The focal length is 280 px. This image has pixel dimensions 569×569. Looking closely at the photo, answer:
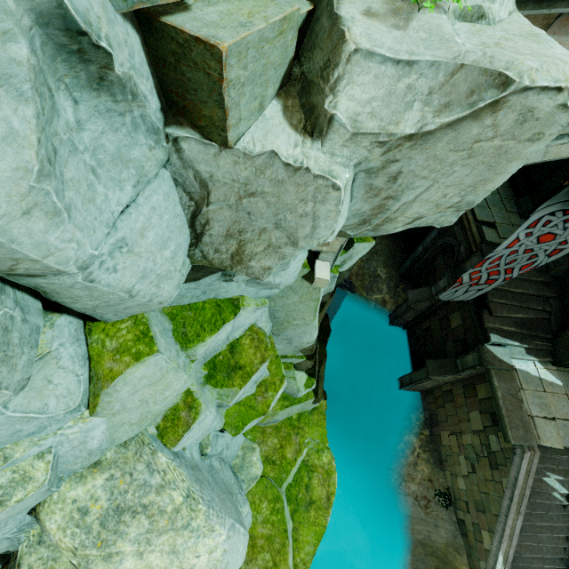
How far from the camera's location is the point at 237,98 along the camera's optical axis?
2123mm

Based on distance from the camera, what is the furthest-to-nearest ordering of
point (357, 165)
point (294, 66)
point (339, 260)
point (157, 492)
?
point (339, 260)
point (157, 492)
point (294, 66)
point (357, 165)

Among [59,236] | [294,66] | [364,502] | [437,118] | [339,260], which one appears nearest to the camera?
[59,236]

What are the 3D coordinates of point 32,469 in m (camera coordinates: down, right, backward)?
(2.28, -3.10, -3.50)

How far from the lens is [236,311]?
18.8ft

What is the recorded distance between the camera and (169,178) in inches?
105

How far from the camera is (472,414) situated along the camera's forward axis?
34.9 feet

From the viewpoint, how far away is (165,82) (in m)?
2.17

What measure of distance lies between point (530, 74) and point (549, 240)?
6.52m

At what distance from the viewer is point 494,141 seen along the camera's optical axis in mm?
2352

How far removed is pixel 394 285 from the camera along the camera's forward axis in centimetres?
1644

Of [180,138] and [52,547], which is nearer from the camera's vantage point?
[180,138]

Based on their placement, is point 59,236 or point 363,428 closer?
point 59,236

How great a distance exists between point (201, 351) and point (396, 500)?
469 inches

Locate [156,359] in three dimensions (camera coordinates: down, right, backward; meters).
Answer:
(1.11, -1.88, -4.19)

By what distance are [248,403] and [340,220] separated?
5.42 m

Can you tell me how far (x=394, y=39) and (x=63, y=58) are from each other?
2.31 metres

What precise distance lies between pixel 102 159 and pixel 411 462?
1508cm

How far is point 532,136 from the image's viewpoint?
7.59ft

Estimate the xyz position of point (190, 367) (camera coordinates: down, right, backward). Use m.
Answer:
(1.53, -1.72, -5.22)

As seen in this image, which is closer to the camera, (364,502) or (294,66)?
(294,66)

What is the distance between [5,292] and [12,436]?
6.94 ft

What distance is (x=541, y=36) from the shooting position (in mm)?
2545
